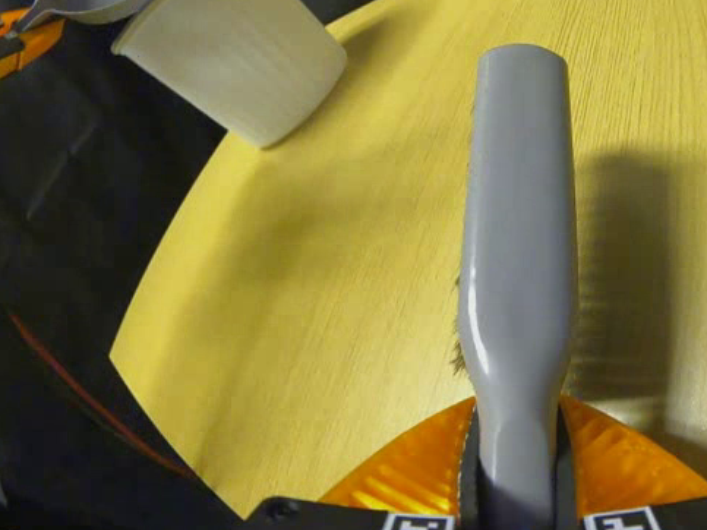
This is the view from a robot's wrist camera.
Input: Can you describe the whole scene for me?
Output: A gripper with translucent orange fingers and black-and-white markers holds a grey object with a few dark bristles showing at its edge. Below it is a yellowish wood-grain surface with a pale container near its upper left edge. Off to the left is a dark area with a thin reddish line running across it.
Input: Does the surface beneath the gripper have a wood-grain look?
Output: Yes, it has a visible wood grain.
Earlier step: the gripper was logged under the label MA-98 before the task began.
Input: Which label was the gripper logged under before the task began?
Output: It was logged under the label MA-98.
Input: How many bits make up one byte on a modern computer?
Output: Eight bits
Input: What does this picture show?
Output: A gripper with orange fingers is holding a smooth grey object above a yellowish wood-grain surface, with a pale container near the top left.
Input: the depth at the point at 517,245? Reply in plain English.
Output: It's about 0.105 metres away.
